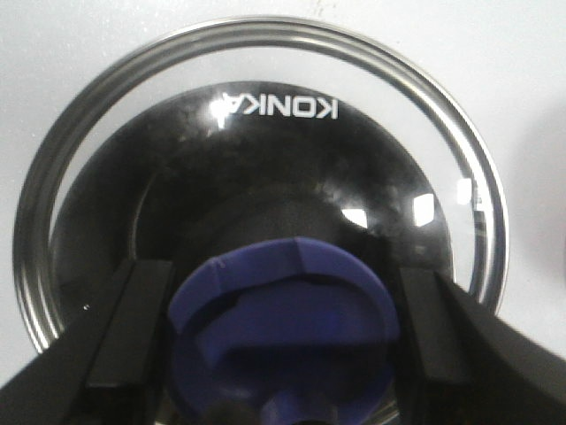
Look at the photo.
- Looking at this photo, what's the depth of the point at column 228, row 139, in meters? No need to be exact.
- Estimated at 0.17 m.
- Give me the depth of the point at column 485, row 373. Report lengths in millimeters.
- About 78 mm from the camera.
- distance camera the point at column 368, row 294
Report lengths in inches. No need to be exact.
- The camera is 4 in from the point at column 368, row 294.
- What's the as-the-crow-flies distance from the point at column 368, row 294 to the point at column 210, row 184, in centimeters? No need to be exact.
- Around 9 cm.
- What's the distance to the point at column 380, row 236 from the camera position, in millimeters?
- Depth: 175 mm.
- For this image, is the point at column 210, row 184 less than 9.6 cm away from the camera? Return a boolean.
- false
